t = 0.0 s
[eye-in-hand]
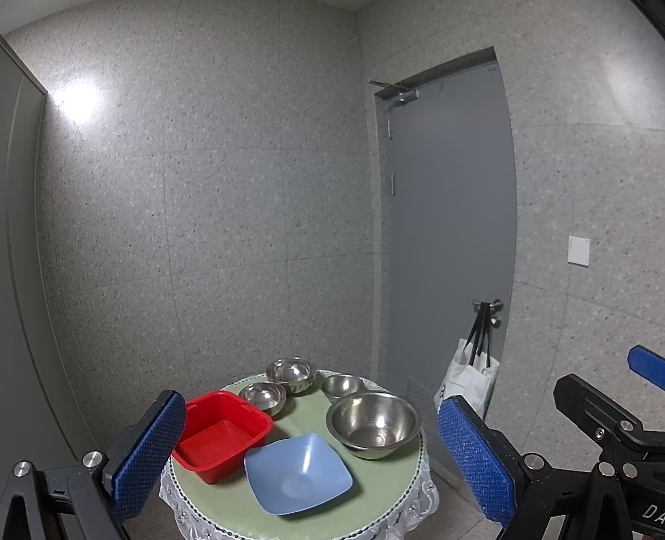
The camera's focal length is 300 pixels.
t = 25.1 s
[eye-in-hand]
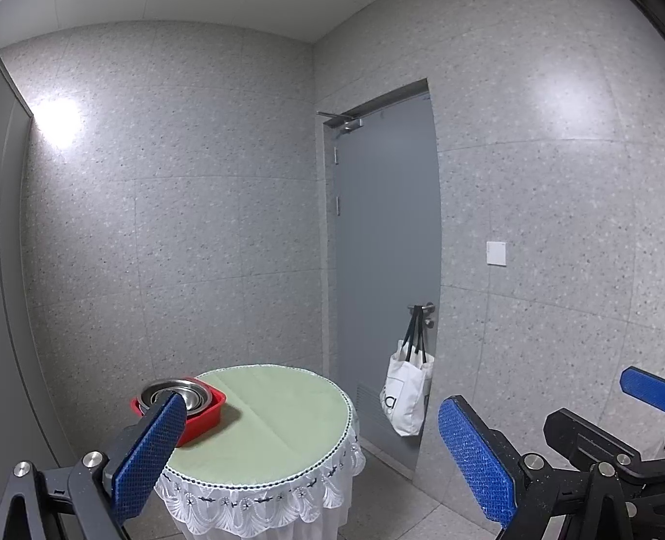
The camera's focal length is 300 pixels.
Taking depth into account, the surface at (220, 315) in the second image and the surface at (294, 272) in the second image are 0.54 meters apart.
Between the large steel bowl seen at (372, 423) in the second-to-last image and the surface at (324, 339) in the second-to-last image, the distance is 1.14 meters.
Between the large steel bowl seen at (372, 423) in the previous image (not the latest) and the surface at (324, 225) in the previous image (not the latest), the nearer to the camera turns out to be the large steel bowl seen at (372, 423) in the previous image (not the latest).
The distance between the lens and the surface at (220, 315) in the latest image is 1.68 meters.
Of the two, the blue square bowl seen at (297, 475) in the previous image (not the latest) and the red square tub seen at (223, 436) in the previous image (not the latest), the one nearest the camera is the blue square bowl.
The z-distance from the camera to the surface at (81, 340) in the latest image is 1.21 meters.
